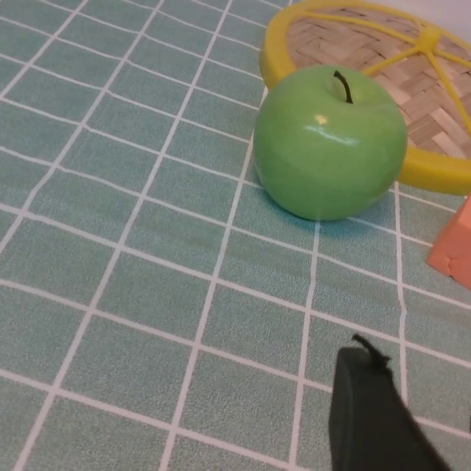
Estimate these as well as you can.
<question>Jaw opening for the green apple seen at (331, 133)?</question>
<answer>77 mm</answer>
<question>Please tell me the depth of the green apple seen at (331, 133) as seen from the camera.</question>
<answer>284 mm</answer>
